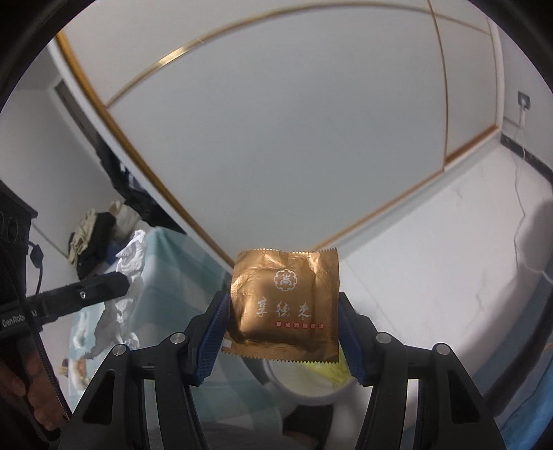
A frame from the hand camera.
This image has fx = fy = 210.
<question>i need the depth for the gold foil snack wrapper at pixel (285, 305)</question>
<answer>11.1 cm</answer>
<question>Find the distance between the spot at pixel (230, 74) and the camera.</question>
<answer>24.6 cm</answer>
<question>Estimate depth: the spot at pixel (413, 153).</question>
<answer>48.8 cm</answer>
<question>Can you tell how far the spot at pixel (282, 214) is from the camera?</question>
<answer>47.6 cm</answer>
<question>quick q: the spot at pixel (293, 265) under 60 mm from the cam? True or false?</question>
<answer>false</answer>
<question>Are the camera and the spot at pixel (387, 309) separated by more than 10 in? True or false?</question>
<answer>true</answer>
